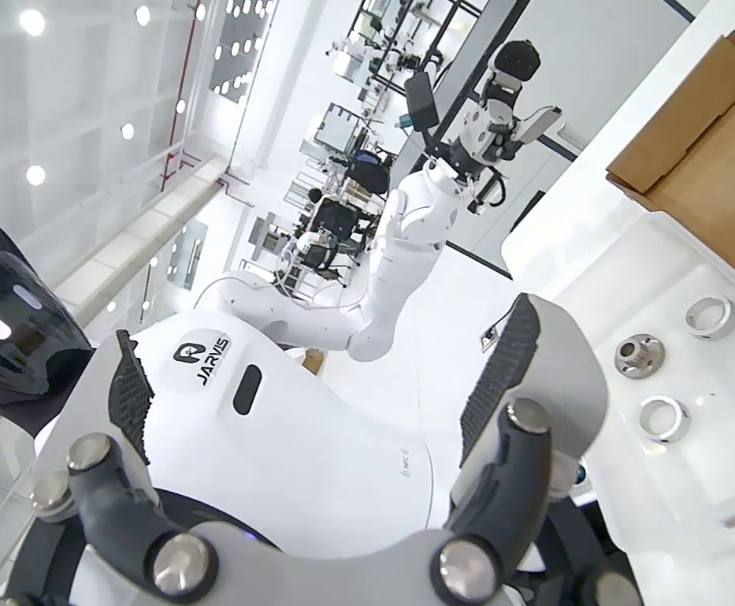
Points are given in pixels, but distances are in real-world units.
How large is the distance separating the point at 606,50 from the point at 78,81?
4.966 meters

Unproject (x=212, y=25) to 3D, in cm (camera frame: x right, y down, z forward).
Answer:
(-216.6, -383.7, 497.4)

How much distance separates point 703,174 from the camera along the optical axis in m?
0.499

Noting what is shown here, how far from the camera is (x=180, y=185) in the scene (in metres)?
5.586

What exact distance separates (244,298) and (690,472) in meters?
0.588

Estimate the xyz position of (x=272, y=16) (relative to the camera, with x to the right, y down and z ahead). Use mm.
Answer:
(-1275, -3754, 4806)

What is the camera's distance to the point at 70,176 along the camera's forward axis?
403.7 cm

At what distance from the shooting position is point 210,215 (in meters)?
5.822

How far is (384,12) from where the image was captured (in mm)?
4516

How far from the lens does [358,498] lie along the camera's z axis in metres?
0.414

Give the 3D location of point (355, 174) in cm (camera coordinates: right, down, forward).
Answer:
(-13.8, -107.6, 321.4)

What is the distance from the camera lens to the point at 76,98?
376.0 cm

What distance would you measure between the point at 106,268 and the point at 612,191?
17.094 ft

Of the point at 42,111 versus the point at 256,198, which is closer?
the point at 42,111

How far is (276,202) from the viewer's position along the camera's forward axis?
19.691ft

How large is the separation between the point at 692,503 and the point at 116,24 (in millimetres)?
5720

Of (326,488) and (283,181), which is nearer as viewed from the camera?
(326,488)

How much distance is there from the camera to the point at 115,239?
465.8 centimetres

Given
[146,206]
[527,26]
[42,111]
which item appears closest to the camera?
[527,26]

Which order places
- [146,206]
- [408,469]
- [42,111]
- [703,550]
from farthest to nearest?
1. [146,206]
2. [42,111]
3. [408,469]
4. [703,550]

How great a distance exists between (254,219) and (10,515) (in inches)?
192.87

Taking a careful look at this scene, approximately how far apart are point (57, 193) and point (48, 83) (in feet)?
3.794
